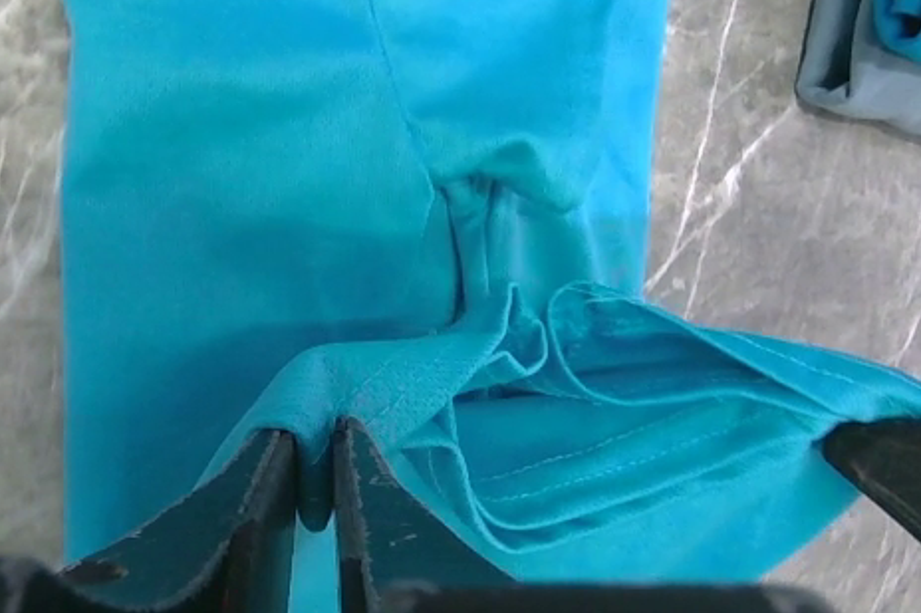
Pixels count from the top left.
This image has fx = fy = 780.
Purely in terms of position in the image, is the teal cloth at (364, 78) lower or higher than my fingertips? higher
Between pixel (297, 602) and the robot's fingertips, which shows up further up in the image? the robot's fingertips
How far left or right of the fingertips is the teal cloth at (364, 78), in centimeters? 0.9 cm to the right
